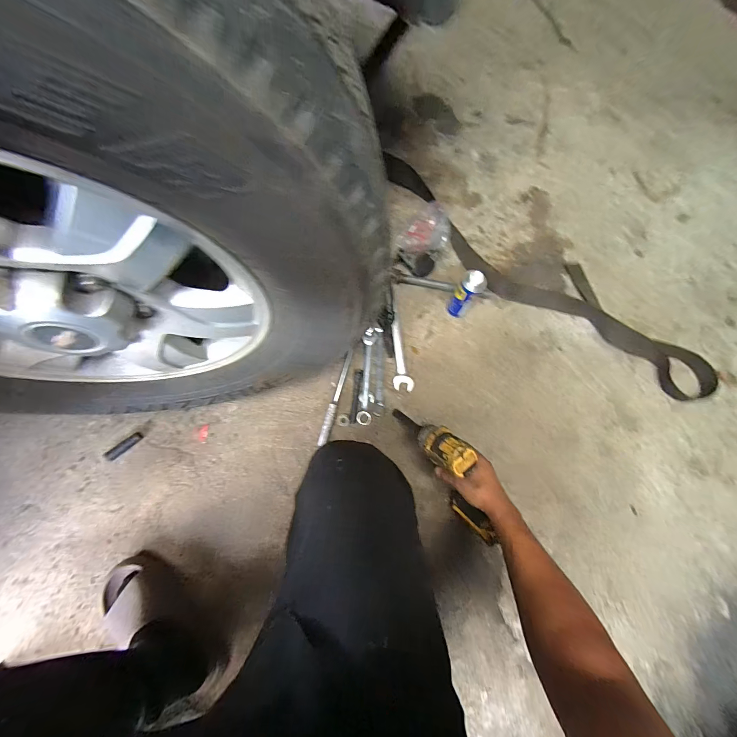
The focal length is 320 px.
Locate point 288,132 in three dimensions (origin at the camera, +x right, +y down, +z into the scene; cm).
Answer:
(-4.9, -14.3, 19.5)

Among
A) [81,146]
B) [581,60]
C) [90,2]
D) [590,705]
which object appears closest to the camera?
[90,2]

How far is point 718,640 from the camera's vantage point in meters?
0.665

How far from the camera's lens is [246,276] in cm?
35.2

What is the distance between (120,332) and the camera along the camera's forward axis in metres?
0.378

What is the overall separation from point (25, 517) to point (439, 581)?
0.894m

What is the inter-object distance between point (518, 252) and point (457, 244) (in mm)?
168

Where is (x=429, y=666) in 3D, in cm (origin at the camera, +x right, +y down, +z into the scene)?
(6.8, 33.1, 35.8)

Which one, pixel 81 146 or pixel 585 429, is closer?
pixel 81 146

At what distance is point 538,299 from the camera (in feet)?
2.758

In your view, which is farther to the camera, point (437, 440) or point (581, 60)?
point (581, 60)

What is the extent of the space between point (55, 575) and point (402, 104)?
1.486 meters

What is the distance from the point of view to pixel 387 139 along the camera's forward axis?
95.3cm

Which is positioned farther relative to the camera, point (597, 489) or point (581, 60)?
point (581, 60)

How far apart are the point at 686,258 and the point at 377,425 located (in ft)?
3.192

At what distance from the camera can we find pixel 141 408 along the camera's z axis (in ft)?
1.941

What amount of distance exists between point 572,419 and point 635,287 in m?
0.417

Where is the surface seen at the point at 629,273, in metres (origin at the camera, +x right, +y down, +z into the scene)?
(0.709, -0.259, 0.875)

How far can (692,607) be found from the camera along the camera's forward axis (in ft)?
2.253

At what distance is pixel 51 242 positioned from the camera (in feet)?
0.883

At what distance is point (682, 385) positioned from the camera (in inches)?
30.89

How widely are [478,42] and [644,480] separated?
4.713ft

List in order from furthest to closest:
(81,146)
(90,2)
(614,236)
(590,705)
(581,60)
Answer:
(581,60)
(614,236)
(590,705)
(81,146)
(90,2)
